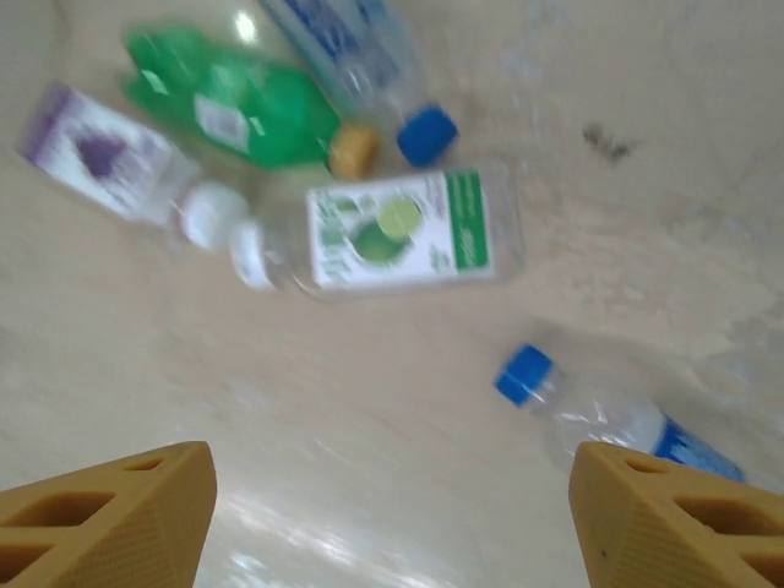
(1) If the grape-label bottle located at (104,153) stays put and the lime-label bottle located at (392,233) is nudged sideways toward it, is the lime-label bottle located at (392,233) nudged left or right?
Solution: Left.
(2) Interpolating halfway from the grape-label bottle located at (104,153) toward the lime-label bottle located at (392,233), is the new point to the right or left of where you started?
Solution: Right.
